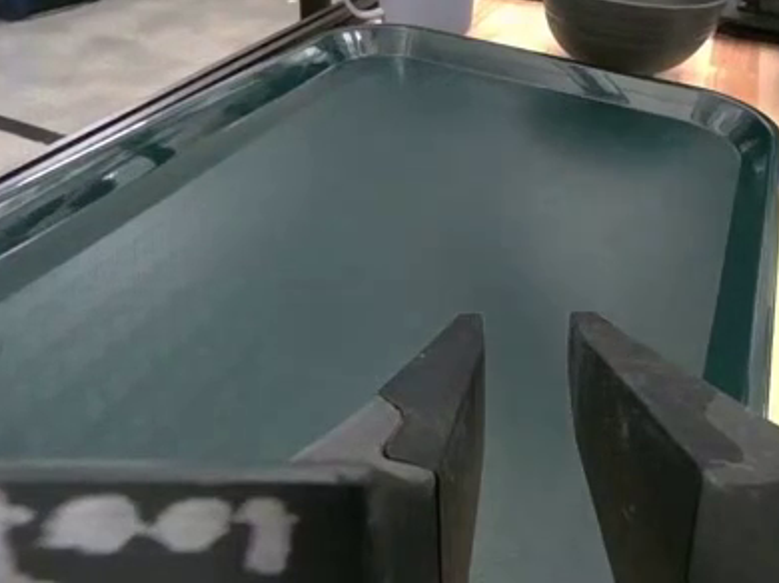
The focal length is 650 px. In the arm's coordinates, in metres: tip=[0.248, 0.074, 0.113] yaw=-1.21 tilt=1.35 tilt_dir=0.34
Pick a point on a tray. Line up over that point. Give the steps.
Tray: pixel (170, 300)
Where the gripper would land: below the picture
Error right in the picture ≈ -0.136 m
Error up in the picture ≈ 0.139 m
Picture right, in the arm's axes = (cos(yaw), sin(yaw)) = (cos(-1.21), sin(-1.21)) = (0.353, -0.936)
Picture up, in the arm's axes = (-sin(yaw), cos(yaw)) = (0.936, 0.353)
Move = error right × picture right + error up × picture up = -0.136 × (0.353, -0.936) + 0.139 × (0.936, 0.353) = (0.082, 0.176) m
Goal = tip + move = (0.248, 0.074) + (0.082, 0.176) = (0.330, 0.250) m
Distance to move = √(0.082² + 0.176²) = 0.194 m
Lined up before moving (within 0.02 m)? 0.194 ≥ 0.02, so no
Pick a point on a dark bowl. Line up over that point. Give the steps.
Dark bowl: pixel (632, 6)
Where the gripper would land: below the picture
Error right in the picture ≈ 0.109 m
Error up in the picture ≈ 0.413 m
Picture right, in the arm's axes = (cos(yaw), sin(yaw)) = (cos(-1.21), sin(-1.21)) = (0.353, -0.936)
Picture up, in the arm's axes = (-sin(yaw), cos(yaw)) = (0.936, 0.353)
Move = error right × picture right + error up × picture up = 0.109 × (0.353, -0.936) + 0.413 × (0.936, 0.353) = (0.425, 0.044) m
Goal = tip + move = (0.248, 0.074) + (0.425, 0.044) = (0.673, 0.118) m
Distance to move = √(0.425² + 0.044²) = 0.427 m
Lined up before moving (within 0.02 m)? 0.427 ≥ 0.02, so no
